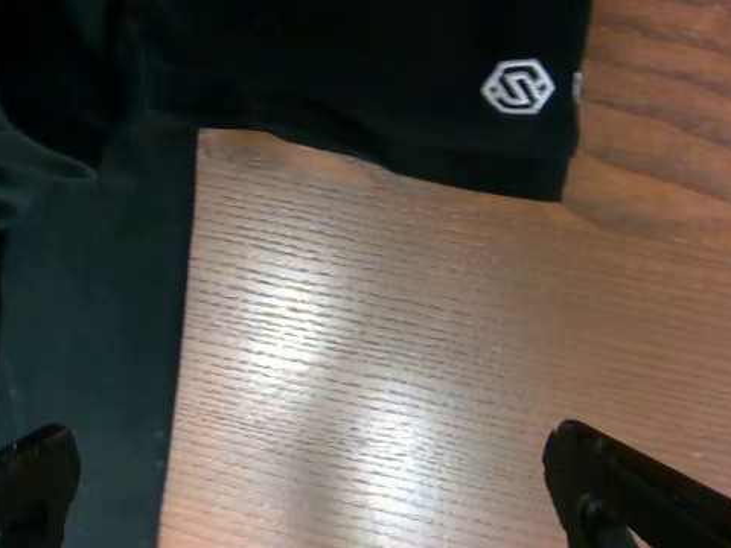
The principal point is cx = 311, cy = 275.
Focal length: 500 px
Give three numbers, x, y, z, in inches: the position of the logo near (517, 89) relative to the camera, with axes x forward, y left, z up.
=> 5.8, -2.4, 2.2
